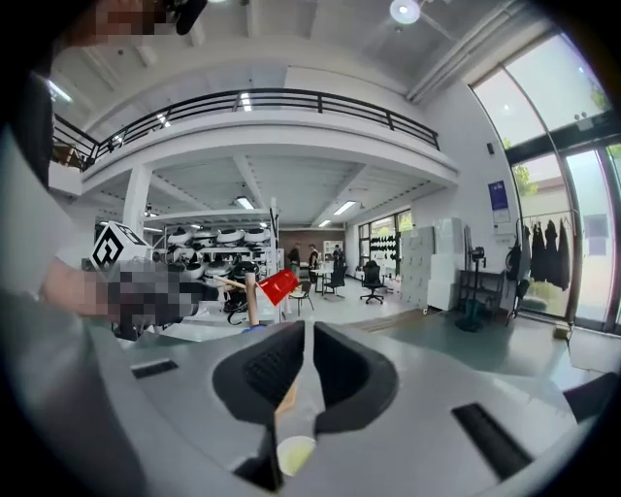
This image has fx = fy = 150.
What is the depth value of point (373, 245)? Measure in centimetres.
497.1cm
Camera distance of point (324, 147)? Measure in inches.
61.0in
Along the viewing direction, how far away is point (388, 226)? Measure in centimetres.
457.6cm
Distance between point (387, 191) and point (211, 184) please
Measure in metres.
4.296m
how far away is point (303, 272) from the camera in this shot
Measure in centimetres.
482.9cm
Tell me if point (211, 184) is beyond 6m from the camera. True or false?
False
